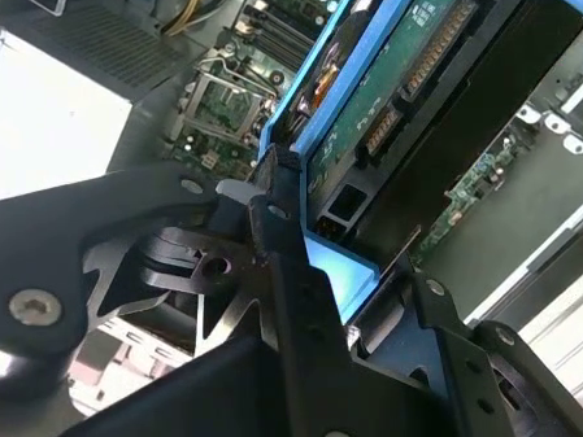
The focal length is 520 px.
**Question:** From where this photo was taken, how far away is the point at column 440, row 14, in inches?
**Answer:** It's 4.4 inches away.

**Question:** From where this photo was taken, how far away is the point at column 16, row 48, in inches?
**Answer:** It's 11.0 inches away.

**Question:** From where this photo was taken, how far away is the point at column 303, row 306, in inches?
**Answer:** It's 3.4 inches away.

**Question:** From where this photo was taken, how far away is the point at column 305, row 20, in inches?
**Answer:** It's 14.9 inches away.

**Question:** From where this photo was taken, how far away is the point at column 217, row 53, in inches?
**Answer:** It's 15.7 inches away.

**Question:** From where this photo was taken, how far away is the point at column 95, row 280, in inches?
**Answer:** It's 3.6 inches away.

